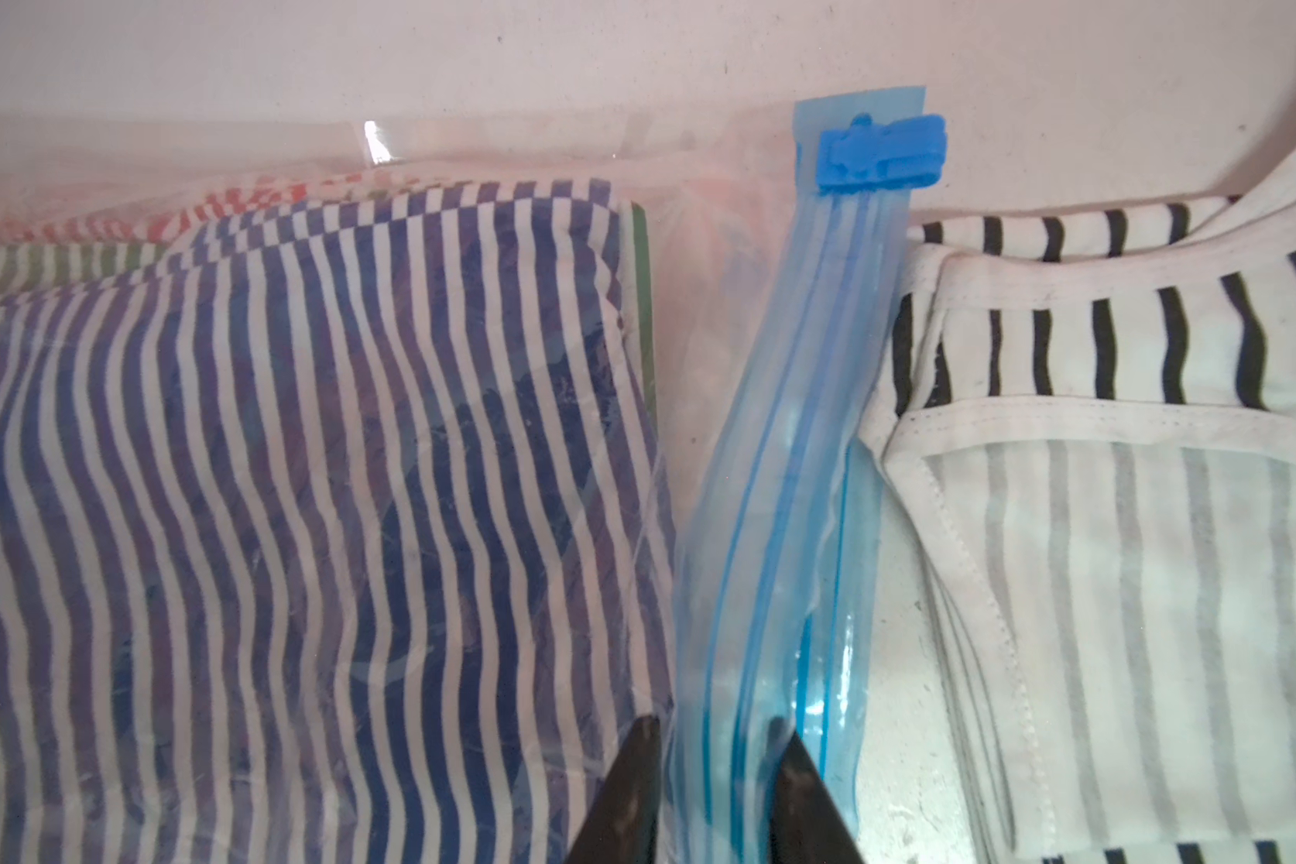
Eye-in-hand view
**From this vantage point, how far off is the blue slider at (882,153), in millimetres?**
143 millimetres

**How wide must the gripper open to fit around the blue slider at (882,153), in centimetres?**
1.8 centimetres

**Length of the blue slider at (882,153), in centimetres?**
3.4 centimetres

